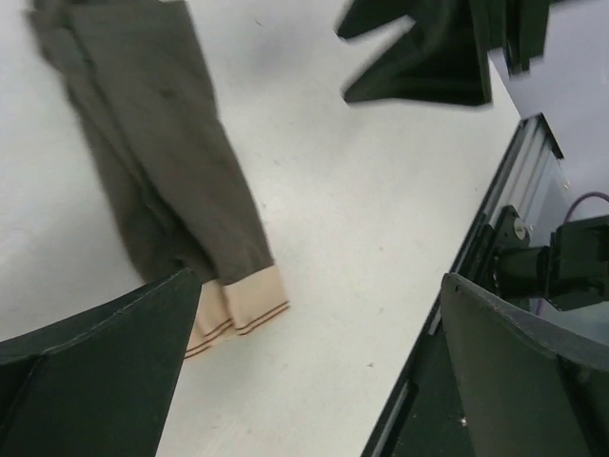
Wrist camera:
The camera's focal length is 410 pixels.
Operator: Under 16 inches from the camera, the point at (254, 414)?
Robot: yes
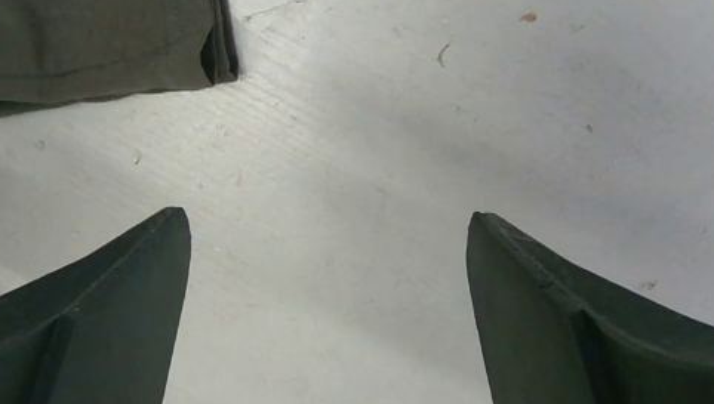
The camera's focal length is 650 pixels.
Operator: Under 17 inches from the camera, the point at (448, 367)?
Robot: yes
